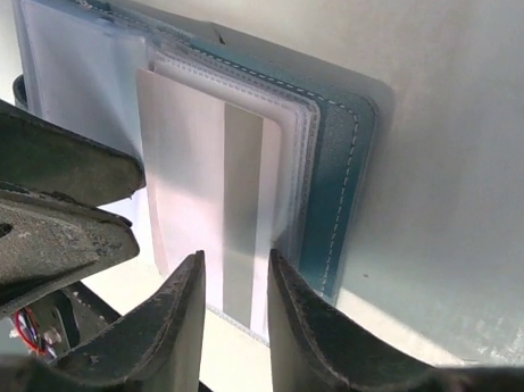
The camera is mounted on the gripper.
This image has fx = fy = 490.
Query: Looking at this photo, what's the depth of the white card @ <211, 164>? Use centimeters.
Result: 15.1
